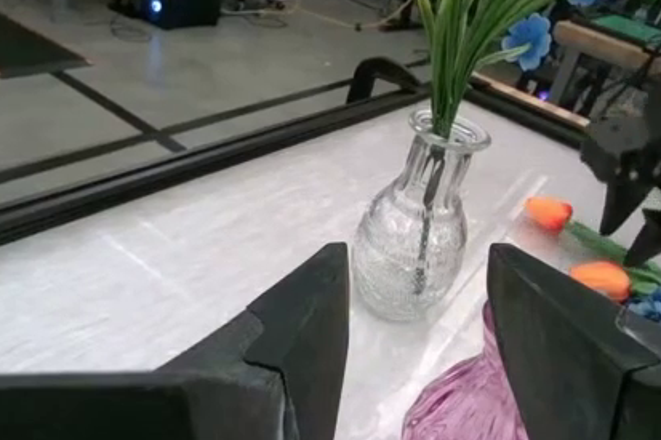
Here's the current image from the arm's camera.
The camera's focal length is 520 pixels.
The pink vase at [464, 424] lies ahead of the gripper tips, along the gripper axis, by 2.9 inches.
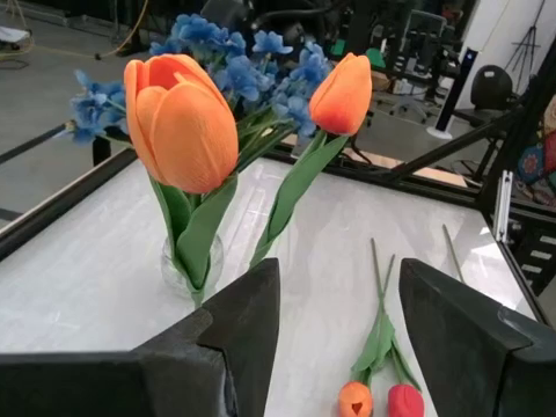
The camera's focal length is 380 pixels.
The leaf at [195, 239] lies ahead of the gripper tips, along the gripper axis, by 2.1 inches.
